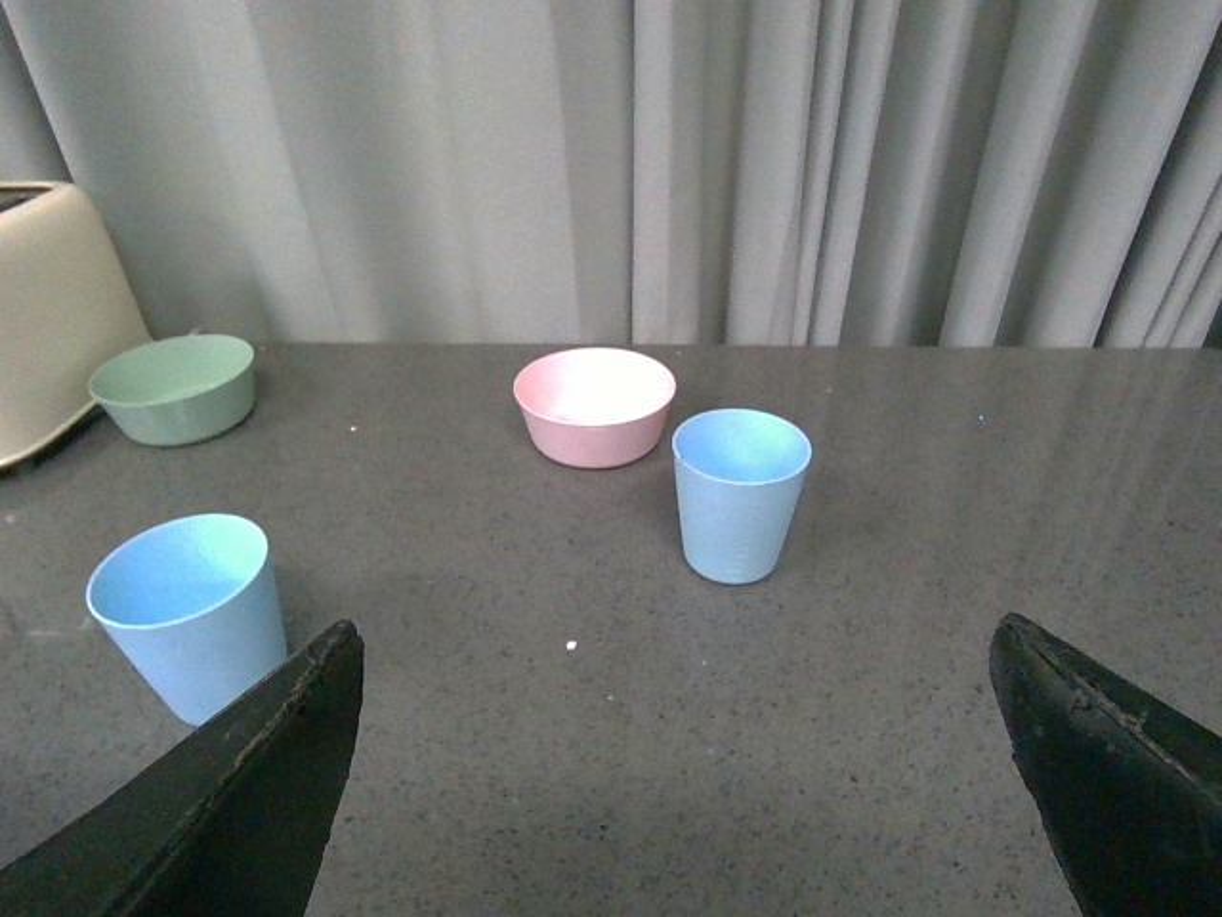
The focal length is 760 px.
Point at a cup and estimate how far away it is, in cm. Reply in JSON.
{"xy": [739, 459], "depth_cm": 46.3}
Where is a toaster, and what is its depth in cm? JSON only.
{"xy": [69, 314], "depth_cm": 59.9}
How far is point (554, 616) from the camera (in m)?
0.425
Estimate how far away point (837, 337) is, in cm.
72.4
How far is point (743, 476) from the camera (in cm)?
46.7
